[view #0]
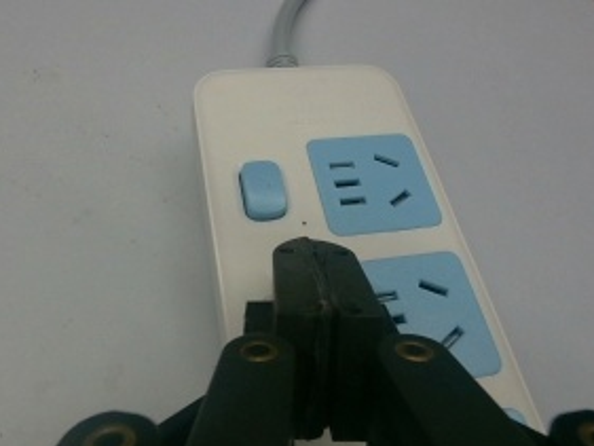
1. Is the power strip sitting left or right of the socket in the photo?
Left
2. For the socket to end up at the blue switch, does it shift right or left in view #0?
Left
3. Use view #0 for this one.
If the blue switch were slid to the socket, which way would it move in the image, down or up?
Down
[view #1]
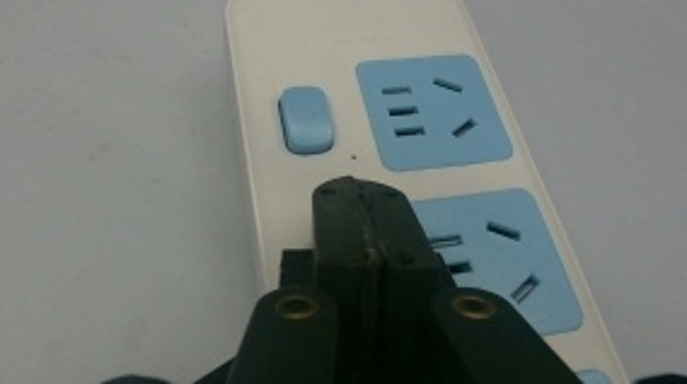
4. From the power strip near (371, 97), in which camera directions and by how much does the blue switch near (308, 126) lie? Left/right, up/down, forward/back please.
Left 1.6 centimeters / down 0.8 centimeters / back 0.8 centimeters
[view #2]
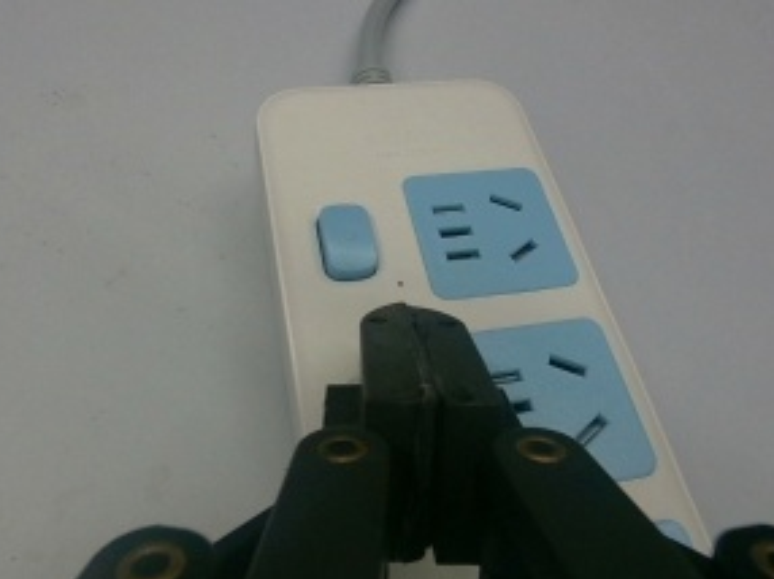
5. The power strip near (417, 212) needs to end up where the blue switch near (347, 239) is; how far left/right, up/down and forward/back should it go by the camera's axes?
Left 1.6 centimeters / down 0.7 centimeters / back 0.8 centimeters
